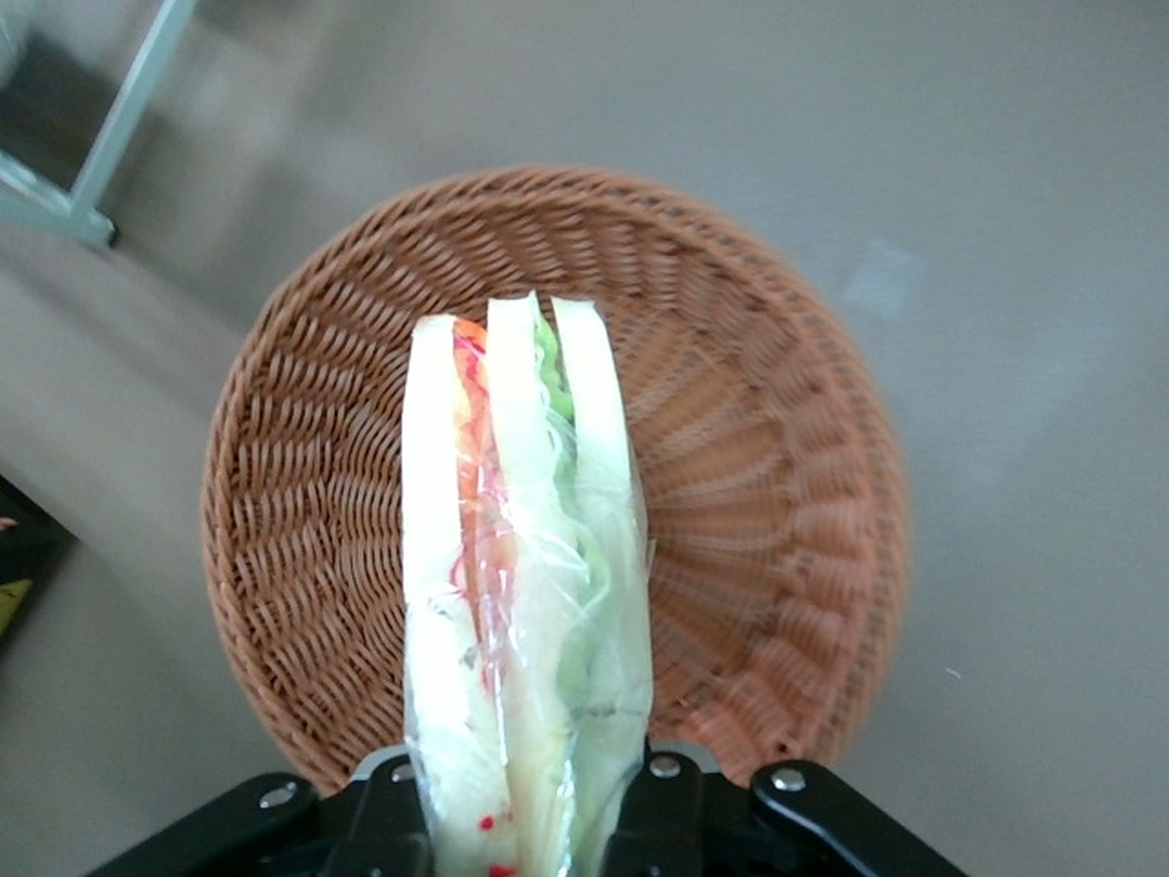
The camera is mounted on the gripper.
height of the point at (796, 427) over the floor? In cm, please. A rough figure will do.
3 centimetres

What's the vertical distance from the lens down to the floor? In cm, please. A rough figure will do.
33 centimetres

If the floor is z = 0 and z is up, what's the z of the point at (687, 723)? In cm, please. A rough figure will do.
2 centimetres

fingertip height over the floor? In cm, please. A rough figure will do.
18 centimetres

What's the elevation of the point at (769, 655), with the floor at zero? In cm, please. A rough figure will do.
2 centimetres

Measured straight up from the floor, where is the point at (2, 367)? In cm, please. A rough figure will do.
0 centimetres

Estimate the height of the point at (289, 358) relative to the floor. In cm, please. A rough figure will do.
5 centimetres

